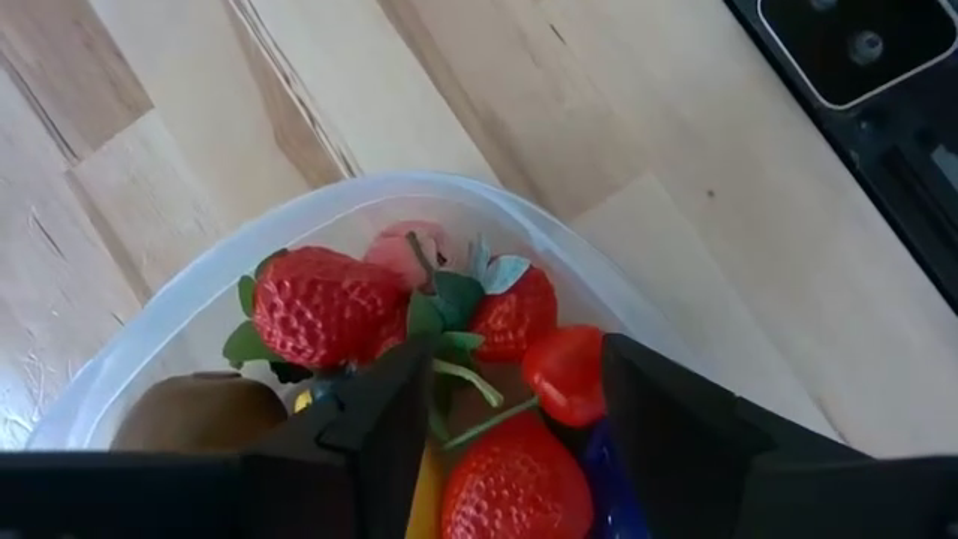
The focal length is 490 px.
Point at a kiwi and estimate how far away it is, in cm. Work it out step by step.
Pixel: (189, 419)
Opposite edges: (128, 415), (285, 409)
Size in pixels = √((285 - 128)² + (415 - 409)²) = 157 px
Real size ≈ 4.2 cm
Distance from the camera = focal length × real size / size in pixels = 490 × 4.2 / 157 = 13.1 cm
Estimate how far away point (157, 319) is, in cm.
16.4
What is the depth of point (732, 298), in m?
0.145
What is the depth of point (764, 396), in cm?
14.4
